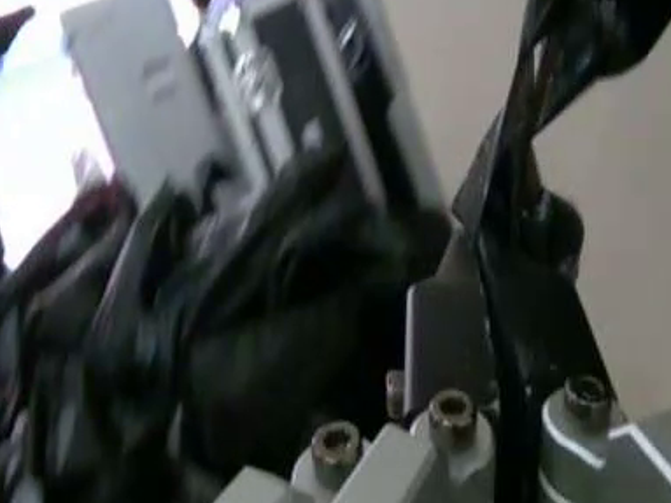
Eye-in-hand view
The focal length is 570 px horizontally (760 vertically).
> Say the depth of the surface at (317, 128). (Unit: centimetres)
122.1 centimetres
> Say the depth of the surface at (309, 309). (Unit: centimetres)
72.2 centimetres
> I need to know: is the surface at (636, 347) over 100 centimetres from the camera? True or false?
false
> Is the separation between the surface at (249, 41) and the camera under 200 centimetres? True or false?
true
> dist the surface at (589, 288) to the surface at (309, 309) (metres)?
0.342 metres
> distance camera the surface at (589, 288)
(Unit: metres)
0.518 metres
